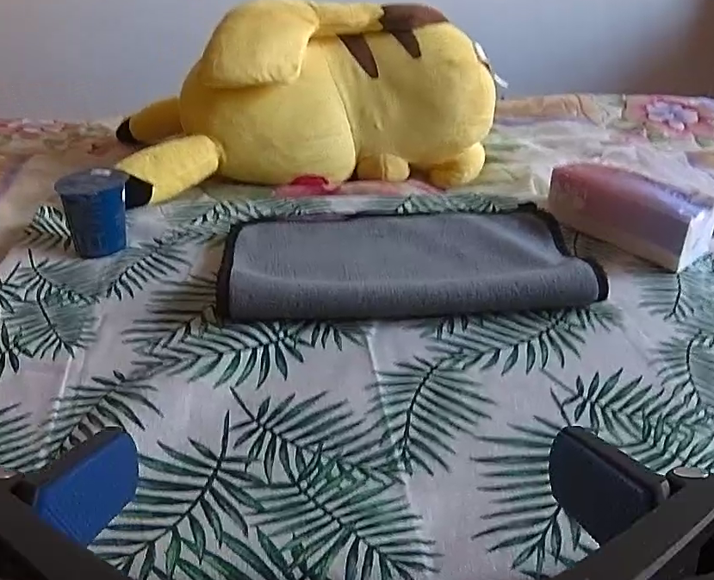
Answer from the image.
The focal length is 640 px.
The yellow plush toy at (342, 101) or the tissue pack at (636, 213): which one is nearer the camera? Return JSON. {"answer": "tissue pack"}
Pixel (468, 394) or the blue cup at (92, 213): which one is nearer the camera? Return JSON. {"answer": "pixel (468, 394)"}
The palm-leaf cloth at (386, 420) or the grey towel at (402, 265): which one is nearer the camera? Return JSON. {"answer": "palm-leaf cloth"}
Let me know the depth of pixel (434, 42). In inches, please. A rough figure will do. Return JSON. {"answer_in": 29}
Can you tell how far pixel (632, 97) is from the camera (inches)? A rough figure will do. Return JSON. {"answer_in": 41}
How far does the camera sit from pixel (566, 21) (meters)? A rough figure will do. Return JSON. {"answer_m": 1.66}
